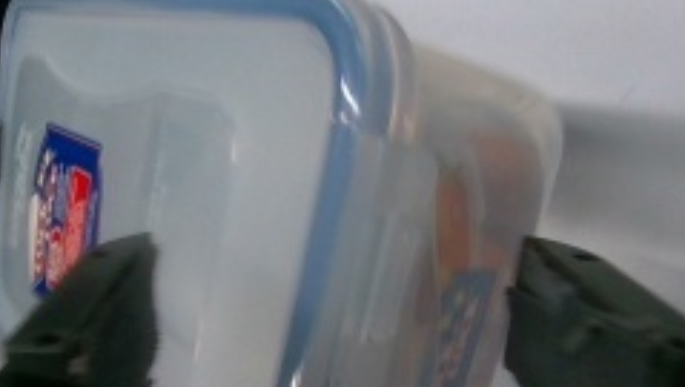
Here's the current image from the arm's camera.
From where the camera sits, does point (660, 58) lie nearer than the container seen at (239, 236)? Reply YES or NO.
NO.
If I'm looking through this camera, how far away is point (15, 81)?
20.9 centimetres.
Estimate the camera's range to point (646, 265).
15.7 centimetres.
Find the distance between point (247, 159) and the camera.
11.8 centimetres.
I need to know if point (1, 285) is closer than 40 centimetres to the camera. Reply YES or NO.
YES.
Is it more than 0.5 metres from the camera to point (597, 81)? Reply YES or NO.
NO.
